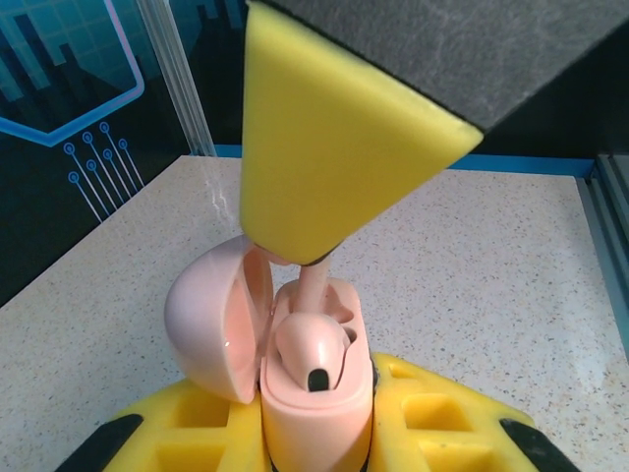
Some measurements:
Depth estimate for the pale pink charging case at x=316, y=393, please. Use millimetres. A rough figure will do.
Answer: 65 millimetres
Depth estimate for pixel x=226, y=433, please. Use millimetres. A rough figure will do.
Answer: 60 millimetres
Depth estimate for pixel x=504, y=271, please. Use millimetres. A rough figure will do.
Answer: 430 millimetres
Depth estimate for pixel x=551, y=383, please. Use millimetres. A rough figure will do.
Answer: 326 millimetres
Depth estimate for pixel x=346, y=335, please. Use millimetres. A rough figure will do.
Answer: 75 millimetres
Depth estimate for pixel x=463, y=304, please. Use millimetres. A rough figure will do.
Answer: 405 millimetres
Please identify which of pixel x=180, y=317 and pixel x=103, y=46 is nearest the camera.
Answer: pixel x=180, y=317
